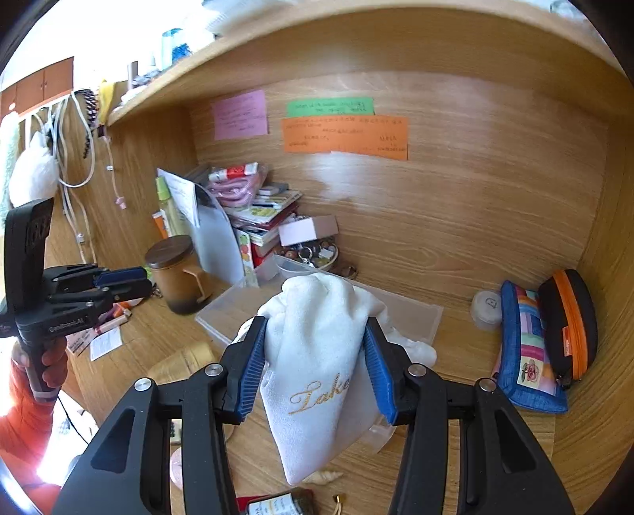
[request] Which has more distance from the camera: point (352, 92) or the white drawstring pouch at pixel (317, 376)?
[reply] point (352, 92)
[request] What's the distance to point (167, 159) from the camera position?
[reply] 433 mm
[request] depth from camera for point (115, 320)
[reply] 349 mm
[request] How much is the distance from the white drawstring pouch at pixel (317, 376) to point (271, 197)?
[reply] 345 mm
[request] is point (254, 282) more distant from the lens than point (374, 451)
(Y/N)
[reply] Y
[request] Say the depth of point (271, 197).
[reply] 395 mm
